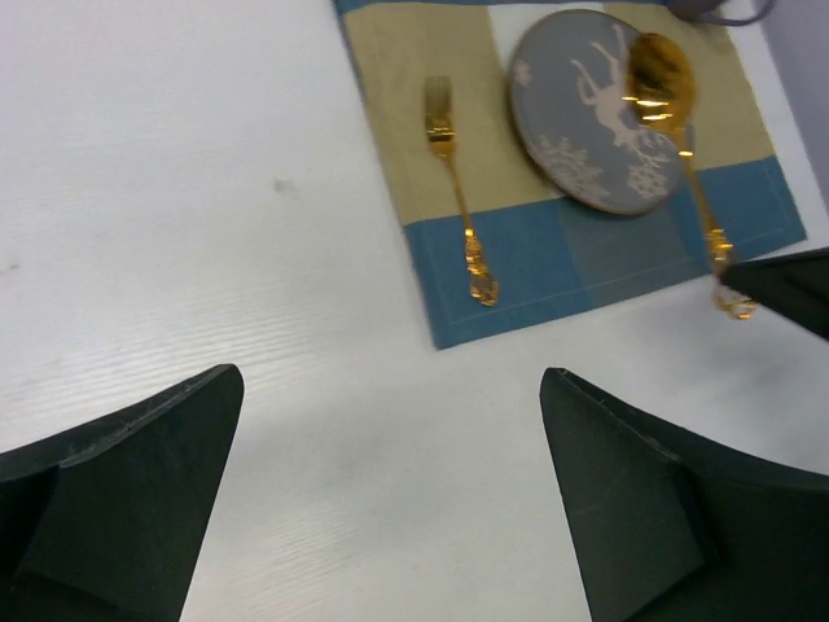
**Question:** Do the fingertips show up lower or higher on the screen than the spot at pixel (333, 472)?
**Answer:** The fingertips are higher in the shot.

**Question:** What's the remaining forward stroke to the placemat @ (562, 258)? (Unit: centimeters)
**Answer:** The approach-axis offset between the TCP and the placemat @ (562, 258) is 25.9 cm.

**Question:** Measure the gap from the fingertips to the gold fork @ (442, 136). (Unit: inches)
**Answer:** The gap from the gripper tips to the gold fork @ (442, 136) is around 13.6 in.

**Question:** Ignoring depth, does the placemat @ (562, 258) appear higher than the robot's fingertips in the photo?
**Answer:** Yes.

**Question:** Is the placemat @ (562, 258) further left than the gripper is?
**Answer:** No.

